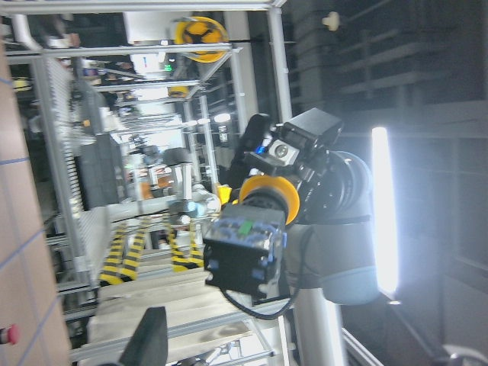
[INFO] the button at <246, 242> axial distance ahead of gripper (centimetres): 7
[INFO] required lateral move for the button at <246, 242>: left
[INFO] wrist-cam vertical offset from the gripper axis to the button at <246, 242> (centimetres): up 1
